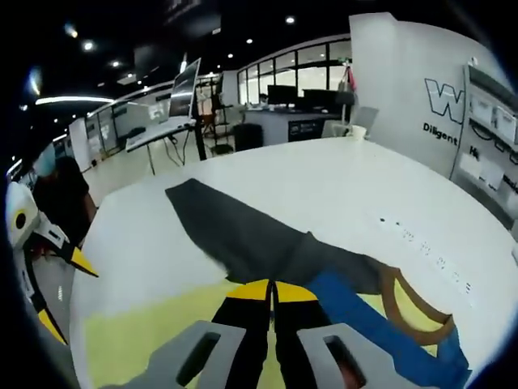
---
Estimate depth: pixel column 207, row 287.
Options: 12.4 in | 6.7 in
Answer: 6.7 in
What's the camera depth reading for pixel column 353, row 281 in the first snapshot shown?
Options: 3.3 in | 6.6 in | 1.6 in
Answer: 6.6 in
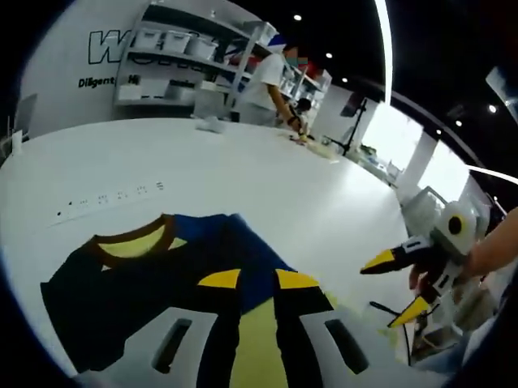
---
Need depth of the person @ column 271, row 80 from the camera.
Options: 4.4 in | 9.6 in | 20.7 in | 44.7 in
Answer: 44.7 in
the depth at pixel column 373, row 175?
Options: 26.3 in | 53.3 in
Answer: 53.3 in
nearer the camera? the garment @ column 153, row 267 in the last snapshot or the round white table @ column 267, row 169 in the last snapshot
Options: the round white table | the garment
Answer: the garment
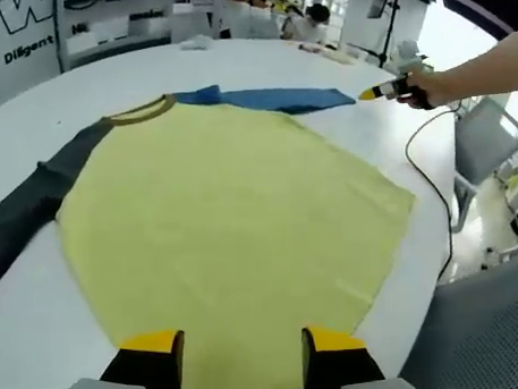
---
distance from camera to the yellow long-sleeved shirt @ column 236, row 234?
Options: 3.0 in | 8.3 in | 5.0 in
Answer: 8.3 in
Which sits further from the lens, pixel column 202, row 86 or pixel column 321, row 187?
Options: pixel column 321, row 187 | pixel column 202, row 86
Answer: pixel column 202, row 86
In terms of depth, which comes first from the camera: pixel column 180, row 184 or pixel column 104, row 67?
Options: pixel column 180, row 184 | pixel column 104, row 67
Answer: pixel column 180, row 184
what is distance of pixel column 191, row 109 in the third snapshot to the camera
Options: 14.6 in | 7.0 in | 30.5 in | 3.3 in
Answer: 14.6 in
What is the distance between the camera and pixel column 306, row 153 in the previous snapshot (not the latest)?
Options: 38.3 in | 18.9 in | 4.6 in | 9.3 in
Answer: 38.3 in
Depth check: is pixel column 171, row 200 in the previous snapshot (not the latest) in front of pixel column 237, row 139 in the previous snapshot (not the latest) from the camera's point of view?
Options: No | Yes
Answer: Yes
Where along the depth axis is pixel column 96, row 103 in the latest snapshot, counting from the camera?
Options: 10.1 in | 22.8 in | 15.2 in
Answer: 15.2 in
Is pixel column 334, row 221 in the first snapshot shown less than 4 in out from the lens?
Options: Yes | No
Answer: No
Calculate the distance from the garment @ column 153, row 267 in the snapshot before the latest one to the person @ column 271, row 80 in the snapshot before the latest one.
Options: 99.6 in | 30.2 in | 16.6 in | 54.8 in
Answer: 54.8 in
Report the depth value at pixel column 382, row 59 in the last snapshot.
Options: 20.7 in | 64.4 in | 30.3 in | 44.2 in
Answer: 64.4 in
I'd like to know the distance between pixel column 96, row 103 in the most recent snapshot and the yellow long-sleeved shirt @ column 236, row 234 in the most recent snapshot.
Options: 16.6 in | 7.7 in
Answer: 16.6 in
